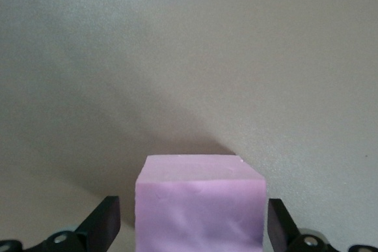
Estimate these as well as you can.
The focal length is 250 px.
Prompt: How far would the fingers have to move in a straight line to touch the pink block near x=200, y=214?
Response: 53 mm

